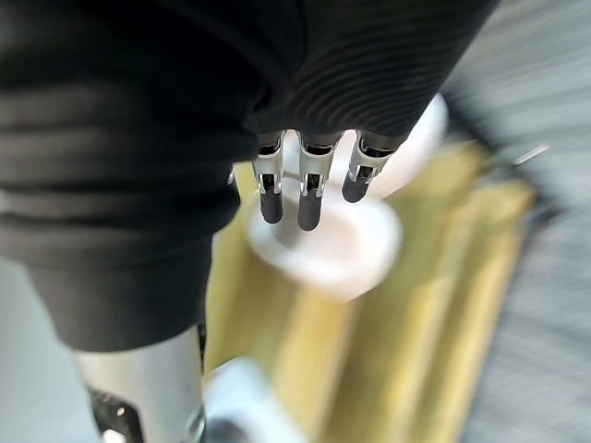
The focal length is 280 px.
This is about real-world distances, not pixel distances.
Quick check: how far is pixel <143, 113> from pixel <352, 187>?
13 centimetres
I'm wondering how far pixel <352, 116> is from pixel <186, 314>.
6 centimetres
Measure how much further back pixel <537, 73> is relative to pixel <59, 114>.
47 centimetres
i need the depth for pixel <352, 116>
8 centimetres
